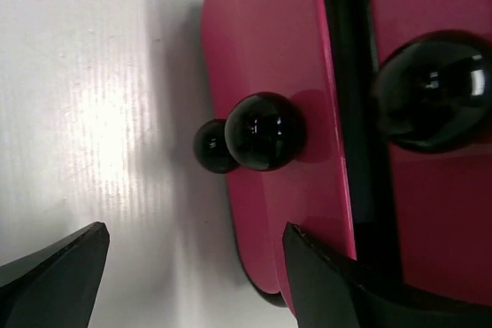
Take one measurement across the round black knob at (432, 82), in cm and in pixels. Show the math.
Physical size: about 2.8 cm
Edge pixels: (432, 34), (432, 152)
Size in the image = 152 - 34 = 118 px
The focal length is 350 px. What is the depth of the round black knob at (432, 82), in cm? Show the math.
Depth = focal length * physical size / size in the image = 350 * 2.8 / 118 = 8.3 cm
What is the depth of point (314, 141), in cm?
12.3
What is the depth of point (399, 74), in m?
0.08
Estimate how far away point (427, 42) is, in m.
0.08
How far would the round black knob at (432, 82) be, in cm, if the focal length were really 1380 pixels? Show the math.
Depth = focal length * physical size / size in the image = 1380 * 2.8 / 118 = 32.7 cm
